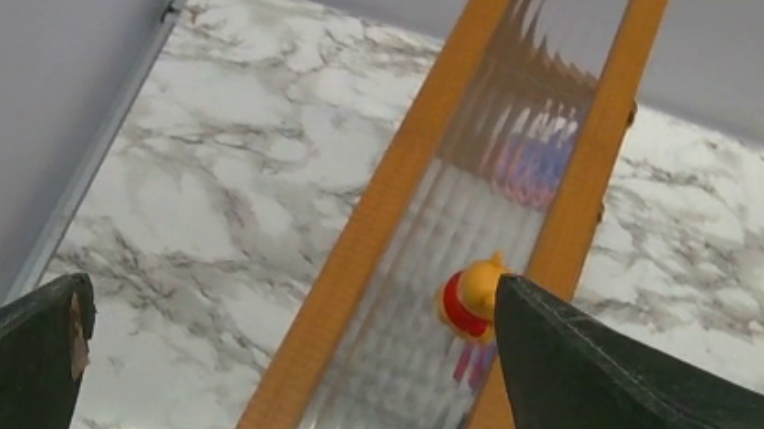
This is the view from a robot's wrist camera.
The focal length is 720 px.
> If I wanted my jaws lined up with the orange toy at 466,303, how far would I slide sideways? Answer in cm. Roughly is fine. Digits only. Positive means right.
7
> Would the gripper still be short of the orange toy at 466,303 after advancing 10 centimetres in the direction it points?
No.
